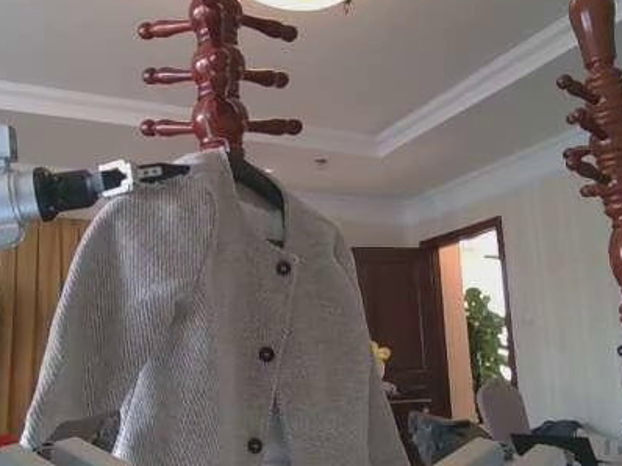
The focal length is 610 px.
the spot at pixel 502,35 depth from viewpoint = 10.9 ft.
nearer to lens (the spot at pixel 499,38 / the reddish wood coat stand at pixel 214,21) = The reddish wood coat stand at pixel 214,21.
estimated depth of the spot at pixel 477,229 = 17.0 ft.
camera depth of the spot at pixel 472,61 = 11.8 ft.
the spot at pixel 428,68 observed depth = 11.9 ft.
